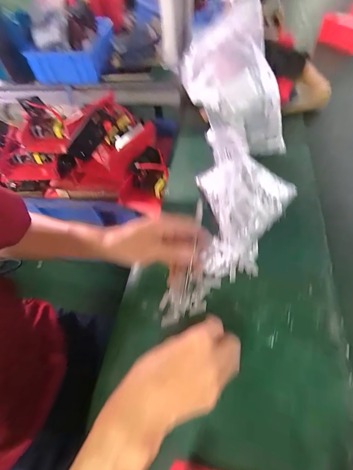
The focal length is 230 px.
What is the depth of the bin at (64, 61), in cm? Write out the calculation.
Edges: (28, 63), (112, 26)
Physical span ≈ 30.6 cm
Span in the image = √((112 - 28)² + (63 - 26)²) = 92 px
Depth = focal length × physical span / span in the image = 230 × 30.6 / 92 = 76.5 cm
